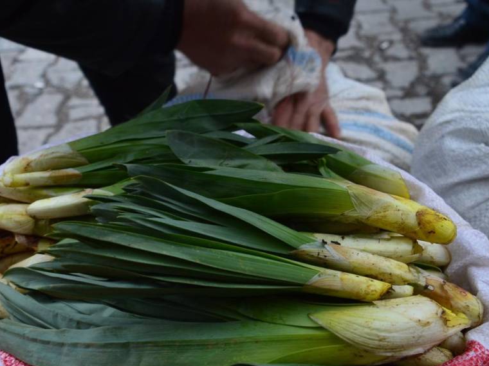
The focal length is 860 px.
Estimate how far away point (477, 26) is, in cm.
198.2
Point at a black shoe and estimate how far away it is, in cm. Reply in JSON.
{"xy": [454, 34], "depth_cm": 200.4}
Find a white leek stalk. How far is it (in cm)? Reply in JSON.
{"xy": [393, 325], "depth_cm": 75.2}
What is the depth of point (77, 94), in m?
2.01
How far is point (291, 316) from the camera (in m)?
0.77
